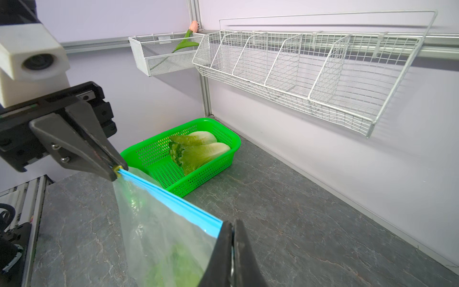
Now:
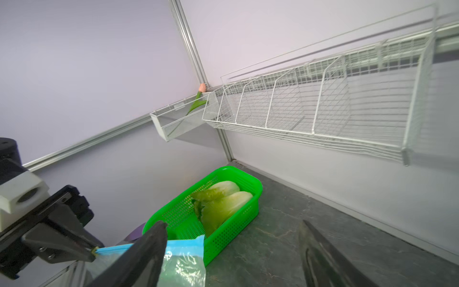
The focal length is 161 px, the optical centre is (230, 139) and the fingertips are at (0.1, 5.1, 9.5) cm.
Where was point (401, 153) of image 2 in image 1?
[370, 126]
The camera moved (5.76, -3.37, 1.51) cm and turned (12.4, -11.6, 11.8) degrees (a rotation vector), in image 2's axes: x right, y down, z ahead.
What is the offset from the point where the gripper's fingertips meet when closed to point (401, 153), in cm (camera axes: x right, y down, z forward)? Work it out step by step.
Match in image 1: (370, 126)
Lens distortion: small
Without the rotation = (370, 126) rotated by (-12.4, 11.6, -11.8) degrees = (434, 123)
Shift in x = 434 - 401 = 33 px
Pixels from centre = 434 - 230 = 204 px
Depth = (focal length * move right - pixels from centre * move ahead) / shift = (161 * 5.76 - 204 * 1.51) / 33 = (927.36 - 308.04) / 33 = 619.32 / 33 = 18.8 cm
Right of the camera: about 20.1 cm
Down from the camera: about 1.5 cm
Offset = (right, down, depth) - fingertips = (20.1, 1.5, 18.8) - (0.1, 5.1, 9.5) = (20.0, -3.6, 9.3) cm
Is that point where the fingertips would close? no
